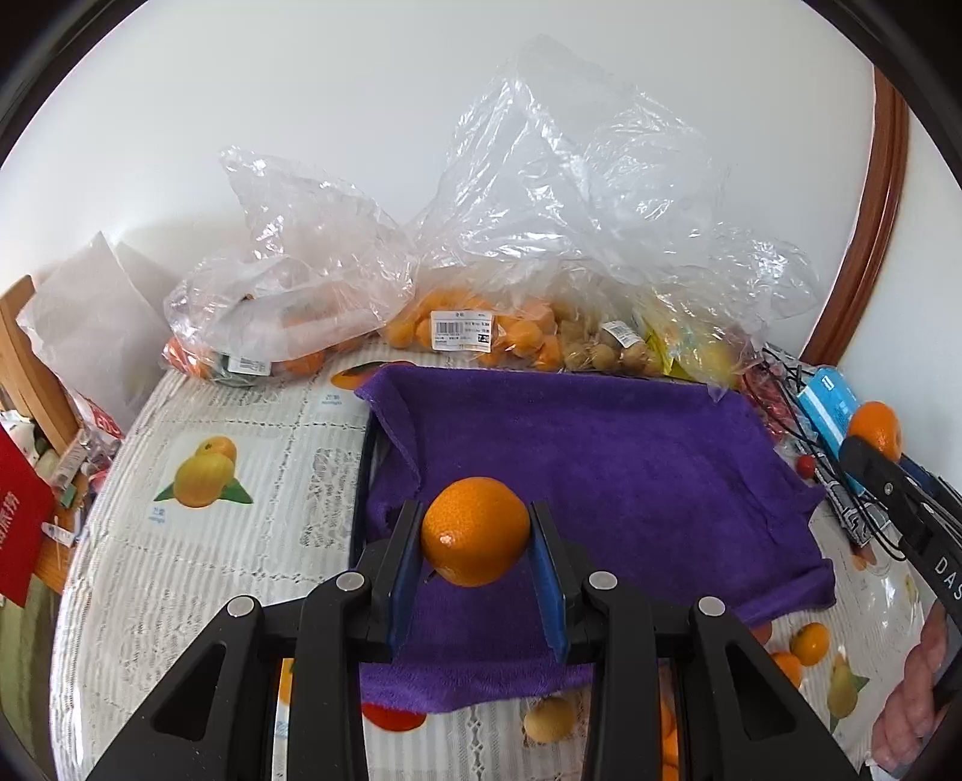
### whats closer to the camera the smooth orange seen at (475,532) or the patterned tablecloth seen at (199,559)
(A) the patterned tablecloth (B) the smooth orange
B

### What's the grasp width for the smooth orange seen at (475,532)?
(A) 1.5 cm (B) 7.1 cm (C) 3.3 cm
C

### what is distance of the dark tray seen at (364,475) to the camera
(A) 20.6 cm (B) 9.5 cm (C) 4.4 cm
A

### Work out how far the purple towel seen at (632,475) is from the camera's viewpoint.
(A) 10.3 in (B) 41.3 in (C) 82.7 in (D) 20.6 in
A

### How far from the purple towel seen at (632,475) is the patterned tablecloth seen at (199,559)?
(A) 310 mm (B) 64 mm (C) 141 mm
A

